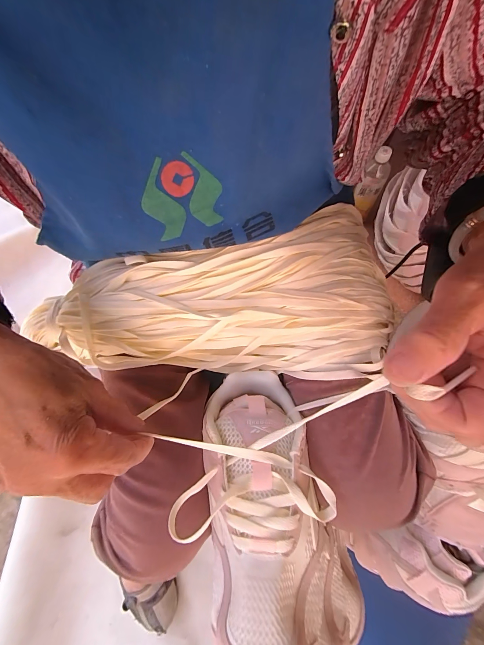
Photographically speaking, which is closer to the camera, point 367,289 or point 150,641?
point 367,289

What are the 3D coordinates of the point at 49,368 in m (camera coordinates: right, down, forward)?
(-0.113, 0.027, 0.157)

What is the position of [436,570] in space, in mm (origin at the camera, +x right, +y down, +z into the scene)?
(207, 265, 287)

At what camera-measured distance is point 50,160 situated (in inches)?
6.71

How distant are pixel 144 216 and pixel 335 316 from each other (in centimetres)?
19.3

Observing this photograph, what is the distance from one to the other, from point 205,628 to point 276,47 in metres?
0.821

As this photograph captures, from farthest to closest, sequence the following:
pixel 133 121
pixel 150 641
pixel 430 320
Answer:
1. pixel 150 641
2. pixel 133 121
3. pixel 430 320

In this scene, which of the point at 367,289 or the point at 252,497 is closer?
the point at 252,497

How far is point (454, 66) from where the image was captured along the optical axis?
0.610 ft

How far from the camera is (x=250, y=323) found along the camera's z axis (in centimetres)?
27.1

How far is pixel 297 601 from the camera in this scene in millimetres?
199

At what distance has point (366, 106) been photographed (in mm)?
191

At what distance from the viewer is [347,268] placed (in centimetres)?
28.1

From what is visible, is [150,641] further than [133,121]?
Yes

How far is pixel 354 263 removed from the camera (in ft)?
0.943

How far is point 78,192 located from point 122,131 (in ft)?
0.168

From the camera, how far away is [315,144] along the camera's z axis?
0.201 meters

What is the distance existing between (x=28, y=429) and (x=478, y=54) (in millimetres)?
361

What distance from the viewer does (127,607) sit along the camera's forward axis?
0.494 metres

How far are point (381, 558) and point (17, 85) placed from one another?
56.1cm

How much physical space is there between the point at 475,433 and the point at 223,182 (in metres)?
0.224

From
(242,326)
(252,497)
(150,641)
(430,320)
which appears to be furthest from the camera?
(150,641)

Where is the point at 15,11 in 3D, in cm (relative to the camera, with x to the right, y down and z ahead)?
(-10.1, -13.8, 12.0)
